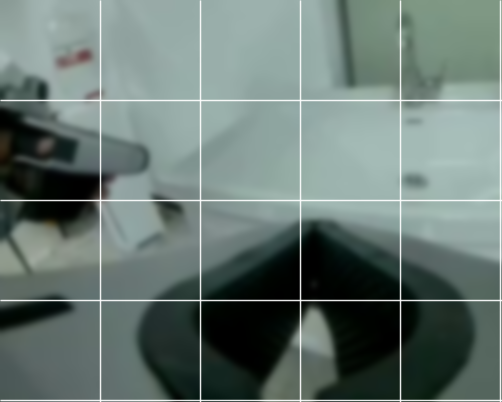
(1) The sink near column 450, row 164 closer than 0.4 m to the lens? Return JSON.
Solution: {"result": false}
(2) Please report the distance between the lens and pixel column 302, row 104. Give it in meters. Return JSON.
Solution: {"result_m": 0.836}
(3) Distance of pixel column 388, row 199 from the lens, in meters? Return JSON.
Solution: {"result_m": 0.605}
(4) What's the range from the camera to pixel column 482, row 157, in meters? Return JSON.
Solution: {"result_m": 0.525}
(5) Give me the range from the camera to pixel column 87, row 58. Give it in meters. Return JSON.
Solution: {"result_m": 1.231}
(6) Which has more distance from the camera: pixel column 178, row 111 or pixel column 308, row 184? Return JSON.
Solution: {"result": "pixel column 178, row 111"}
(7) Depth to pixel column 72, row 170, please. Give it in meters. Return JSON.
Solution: {"result_m": 0.206}
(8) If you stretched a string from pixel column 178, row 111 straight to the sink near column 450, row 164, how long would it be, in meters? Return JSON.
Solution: {"result_m": 1.182}
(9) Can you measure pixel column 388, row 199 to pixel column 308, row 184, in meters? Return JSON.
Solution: {"result_m": 0.194}
